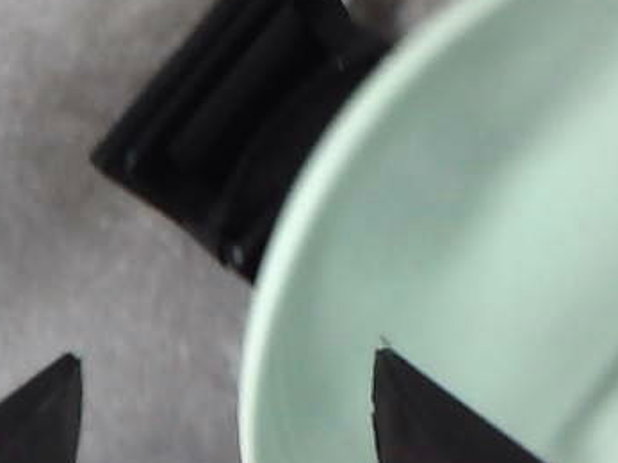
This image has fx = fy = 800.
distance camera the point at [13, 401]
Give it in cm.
Depth: 10.2 cm.
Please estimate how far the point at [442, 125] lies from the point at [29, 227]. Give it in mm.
Looks like 254 mm.
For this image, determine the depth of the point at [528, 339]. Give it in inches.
It's roughly 10.2 in from the lens.
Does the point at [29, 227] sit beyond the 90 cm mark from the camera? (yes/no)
No.
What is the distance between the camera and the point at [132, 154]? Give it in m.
Estimated at 0.295 m.
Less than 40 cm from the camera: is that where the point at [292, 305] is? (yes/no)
Yes.
